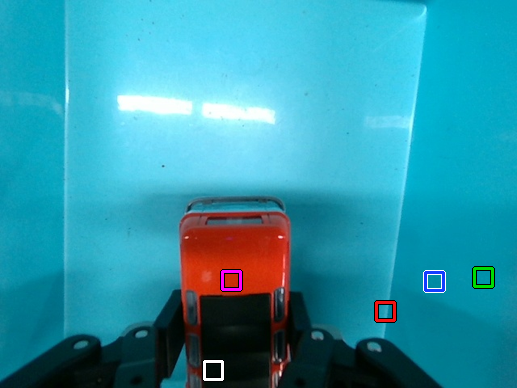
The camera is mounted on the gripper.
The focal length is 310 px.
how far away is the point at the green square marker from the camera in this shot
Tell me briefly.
Close to 14.9 cm.

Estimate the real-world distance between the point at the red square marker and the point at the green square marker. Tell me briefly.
approx 8.7 cm

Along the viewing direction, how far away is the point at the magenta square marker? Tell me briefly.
Somewhere near 13.0 cm.

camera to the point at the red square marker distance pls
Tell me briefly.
Maybe 22.2 cm.

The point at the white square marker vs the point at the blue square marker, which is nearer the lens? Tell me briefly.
The point at the white square marker, it seems.

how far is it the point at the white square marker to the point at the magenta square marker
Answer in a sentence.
The distance is about 4.0 cm.

